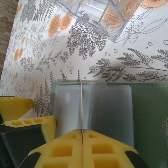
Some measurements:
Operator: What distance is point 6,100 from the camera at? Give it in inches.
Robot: Looks like 8.9in.
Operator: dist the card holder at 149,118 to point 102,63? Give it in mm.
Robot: About 75mm apart.
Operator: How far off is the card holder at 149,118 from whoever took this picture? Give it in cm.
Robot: Somewhere near 10.4cm.
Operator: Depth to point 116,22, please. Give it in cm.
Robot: 14.8cm from the camera.
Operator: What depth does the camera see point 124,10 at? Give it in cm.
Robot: The camera is 14.2cm from point 124,10.
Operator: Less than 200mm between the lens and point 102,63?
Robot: yes
